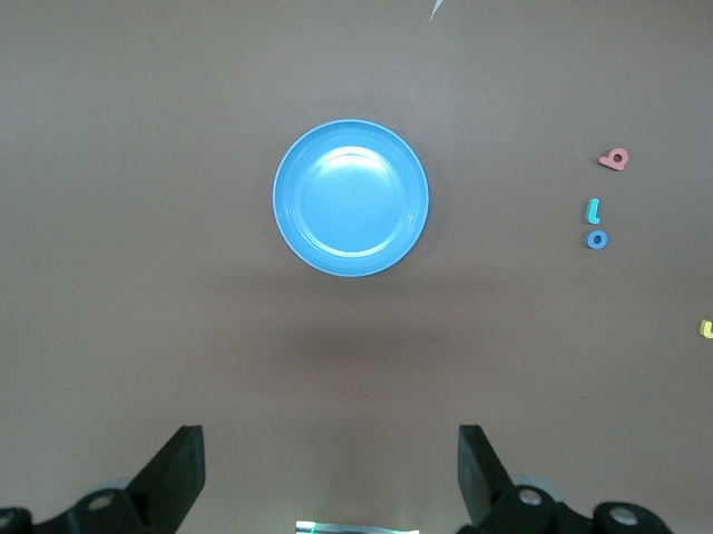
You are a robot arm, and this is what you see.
To pick up the blue plate, how wide is it across, in m? Answer in JSON.

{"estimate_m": 0.197}

